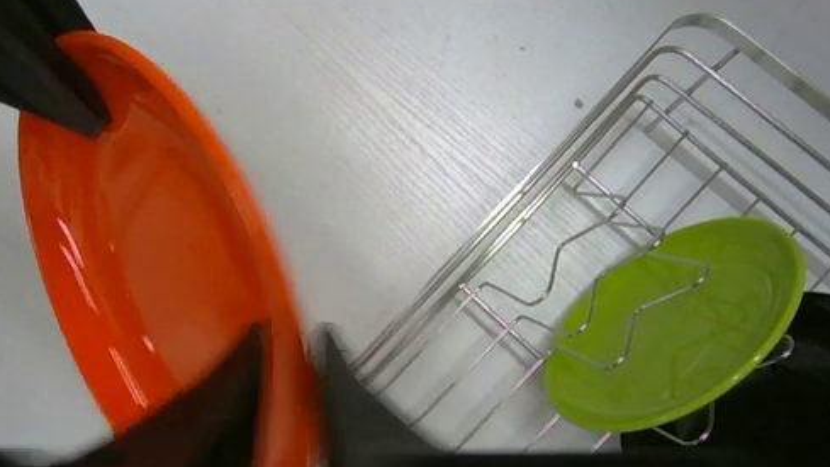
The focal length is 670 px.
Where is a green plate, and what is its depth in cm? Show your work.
Pixel: (630, 367)
Edge pixels: (552, 402), (799, 250)
Span in the image = sqrt((799 - 552)**2 + (402 - 250)**2) = 290 px
Physical span ~ 14.8 cm
Depth = focal length * physical span / span in the image = 670 * 14.8 / 290 = 34.2 cm
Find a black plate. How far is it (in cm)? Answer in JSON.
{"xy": [788, 423], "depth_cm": 33.7}
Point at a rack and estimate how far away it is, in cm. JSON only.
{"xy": [710, 129], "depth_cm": 44.4}
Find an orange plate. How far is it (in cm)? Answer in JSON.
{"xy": [151, 236], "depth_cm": 22.0}
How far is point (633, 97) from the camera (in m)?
0.451
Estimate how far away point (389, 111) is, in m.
0.473
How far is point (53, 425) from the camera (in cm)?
48.9
